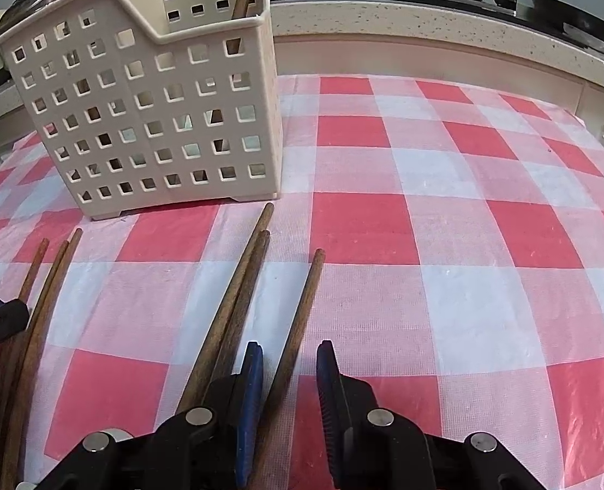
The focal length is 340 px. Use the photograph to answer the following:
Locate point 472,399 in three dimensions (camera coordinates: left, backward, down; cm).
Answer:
(-6.9, -11.2, 6.0)

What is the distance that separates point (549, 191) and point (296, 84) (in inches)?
10.99

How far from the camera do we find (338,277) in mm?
160

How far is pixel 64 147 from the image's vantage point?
16.2cm

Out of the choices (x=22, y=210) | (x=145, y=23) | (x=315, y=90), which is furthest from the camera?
(x=315, y=90)

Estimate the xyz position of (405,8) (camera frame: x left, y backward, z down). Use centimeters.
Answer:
(-11.6, -29.4, -26.5)

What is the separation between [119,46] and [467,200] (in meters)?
0.215

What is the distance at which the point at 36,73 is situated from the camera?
4.84 inches

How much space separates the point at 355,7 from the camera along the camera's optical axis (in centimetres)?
30.0

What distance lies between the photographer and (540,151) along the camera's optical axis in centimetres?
24.5

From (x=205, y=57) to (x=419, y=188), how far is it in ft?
0.483

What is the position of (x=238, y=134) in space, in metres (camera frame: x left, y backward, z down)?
(0.033, -0.169, -0.058)

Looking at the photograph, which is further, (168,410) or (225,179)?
(225,179)

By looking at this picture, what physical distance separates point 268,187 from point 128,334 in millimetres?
113

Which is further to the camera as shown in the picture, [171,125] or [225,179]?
[225,179]

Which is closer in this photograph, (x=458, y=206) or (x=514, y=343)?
(x=514, y=343)

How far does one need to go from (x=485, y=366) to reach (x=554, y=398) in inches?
1.56

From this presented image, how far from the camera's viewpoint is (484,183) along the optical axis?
0.209 meters

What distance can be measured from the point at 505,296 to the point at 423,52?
32.6 cm

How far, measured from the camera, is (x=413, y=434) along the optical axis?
0.213ft

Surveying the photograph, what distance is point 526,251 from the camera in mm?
164

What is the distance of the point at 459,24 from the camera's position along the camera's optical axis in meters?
0.296

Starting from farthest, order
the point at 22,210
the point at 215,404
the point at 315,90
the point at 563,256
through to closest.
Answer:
the point at 315,90
the point at 22,210
the point at 563,256
the point at 215,404
